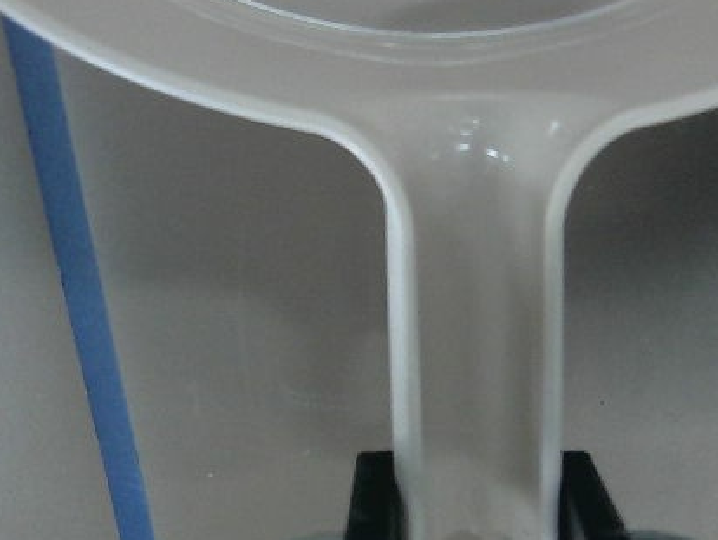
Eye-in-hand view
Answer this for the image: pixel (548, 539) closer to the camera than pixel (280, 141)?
Yes.

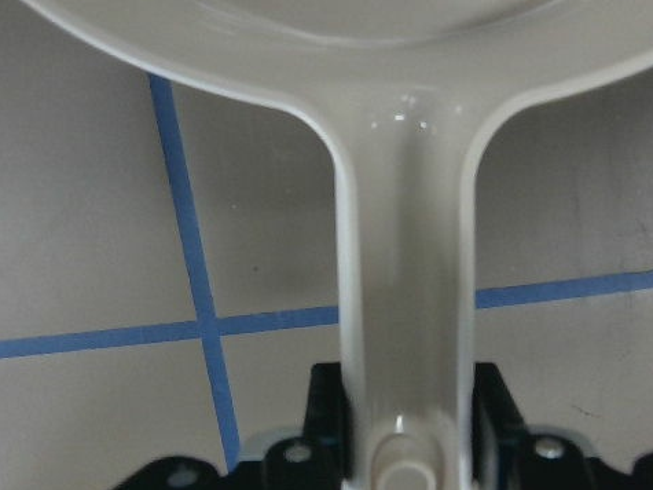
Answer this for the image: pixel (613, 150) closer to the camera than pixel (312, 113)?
No.

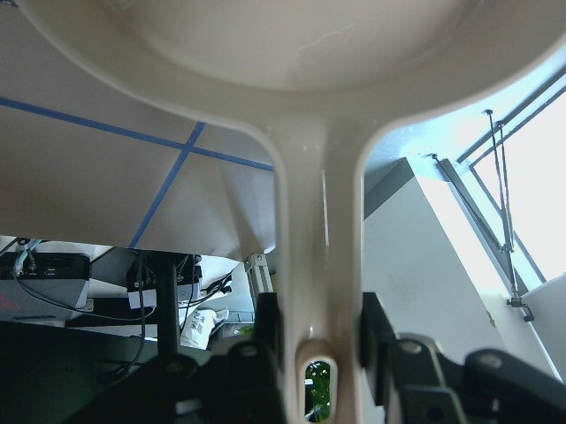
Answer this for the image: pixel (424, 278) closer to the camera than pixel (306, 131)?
No.

